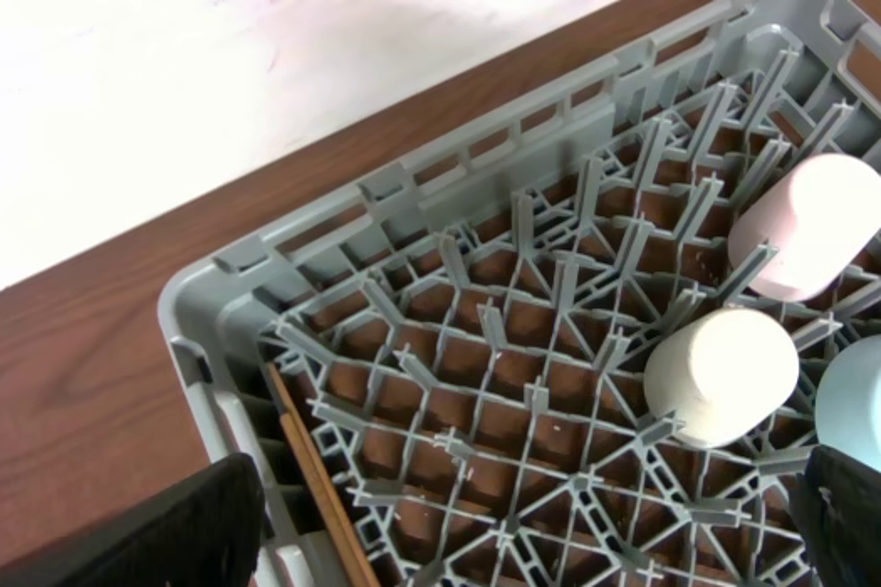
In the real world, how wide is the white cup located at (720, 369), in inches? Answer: 3.0 inches.
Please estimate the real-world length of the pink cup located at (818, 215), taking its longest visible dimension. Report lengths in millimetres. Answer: 100 millimetres.
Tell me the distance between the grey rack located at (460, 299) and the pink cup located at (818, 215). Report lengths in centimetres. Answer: 23.7 centimetres.
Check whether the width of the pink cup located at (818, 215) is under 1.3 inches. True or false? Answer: False.
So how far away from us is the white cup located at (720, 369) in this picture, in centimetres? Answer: 27.9 centimetres.
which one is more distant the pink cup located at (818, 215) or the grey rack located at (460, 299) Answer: The grey rack.
